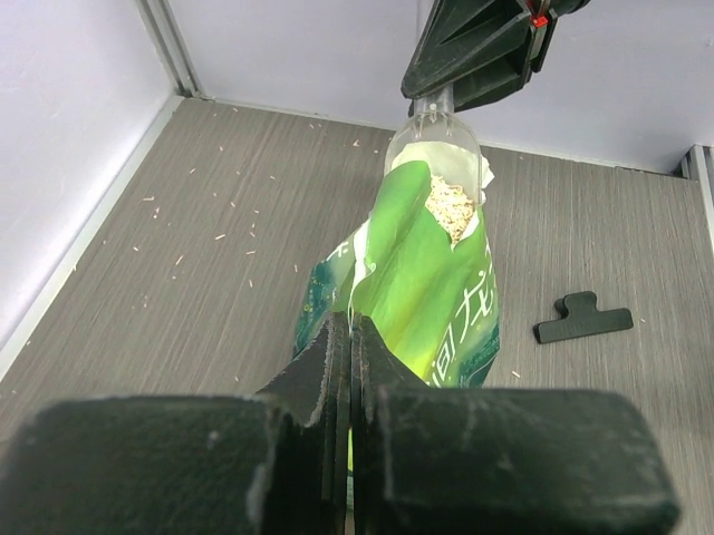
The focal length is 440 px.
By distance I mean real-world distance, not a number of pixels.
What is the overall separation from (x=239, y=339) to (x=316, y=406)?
40.2 cm

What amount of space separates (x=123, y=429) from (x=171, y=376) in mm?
448

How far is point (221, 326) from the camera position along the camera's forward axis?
0.461 m

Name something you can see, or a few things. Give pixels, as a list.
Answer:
- clear scoop [437,151]

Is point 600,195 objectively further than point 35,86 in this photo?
Yes

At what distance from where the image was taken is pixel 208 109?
2.048 feet

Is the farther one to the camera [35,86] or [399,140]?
[35,86]

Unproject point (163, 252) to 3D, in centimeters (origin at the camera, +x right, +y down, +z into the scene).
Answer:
(-22.6, -2.0, 50.7)

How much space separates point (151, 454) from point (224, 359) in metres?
0.436

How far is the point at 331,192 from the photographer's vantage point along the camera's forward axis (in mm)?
545

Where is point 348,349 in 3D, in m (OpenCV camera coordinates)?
(-0.002, 0.019, 0.107)

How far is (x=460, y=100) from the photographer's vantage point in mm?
294

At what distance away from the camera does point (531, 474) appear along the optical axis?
0.031 meters

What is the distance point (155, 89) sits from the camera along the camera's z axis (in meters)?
0.628

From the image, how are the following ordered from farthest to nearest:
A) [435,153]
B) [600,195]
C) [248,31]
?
1. [248,31]
2. [600,195]
3. [435,153]

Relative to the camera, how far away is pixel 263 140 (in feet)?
1.939

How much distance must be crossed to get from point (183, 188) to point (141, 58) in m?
0.202

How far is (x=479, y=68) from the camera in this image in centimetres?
29.4
